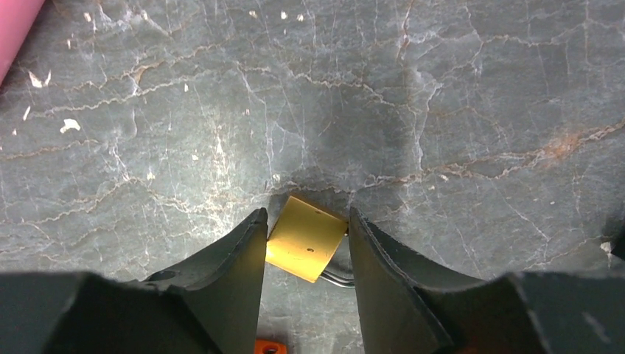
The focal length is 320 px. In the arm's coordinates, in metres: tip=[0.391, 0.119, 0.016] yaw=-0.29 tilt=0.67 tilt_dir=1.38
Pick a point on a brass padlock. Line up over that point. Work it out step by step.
Brass padlock: pixel (309, 231)
Going straight down, the gripper lands at: (308, 214)
Offset right in the image ≈ 0.001 m
Offset up in the image ≈ -0.005 m
Image right, in the arm's axes = (cos(yaw), sin(yaw)) = (cos(-0.29), sin(-0.29)) = (0.958, -0.286)
Image up, in the arm's axes = (-sin(yaw), cos(yaw)) = (0.286, 0.958)
Move = offset right × image right + offset up × image up = 0.001 × (0.958, -0.286) + (-0.005) × (0.286, 0.958) = (0.000, -0.005) m
Target = tip + move = (0.391, 0.119) + (0.000, -0.005) = (0.391, 0.114) m
Distance to move = √(0.000² + (-0.005)²) = 0.005 m
Lined up before the move (within 0.02 m)? 0.005 < 0.02, so yes
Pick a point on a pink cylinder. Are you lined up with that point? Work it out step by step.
Pink cylinder: pixel (16, 27)
Going straight down, the gripper lands at: (308, 214)
Offset right in the image ≈ -0.119 m
Offset up in the image ≈ 0.081 m
Image right, in the arm's axes = (cos(yaw), sin(yaw)) = (cos(-0.29), sin(-0.29)) = (0.958, -0.286)
Image up, in the arm's axes = (-sin(yaw), cos(yaw)) = (0.286, 0.958)
Move = offset right × image right + offset up × image up = -0.119 × (0.958, -0.286) + 0.081 × (0.286, 0.958) = (-0.091, 0.112) m
Target = tip + move = (0.391, 0.119) + (-0.091, 0.112) = (0.300, 0.231) m
Distance to move = √((-0.091)² + 0.112²) = 0.144 m
Lined up (within 0.02 m)? 0.144 ≥ 0.02, so no
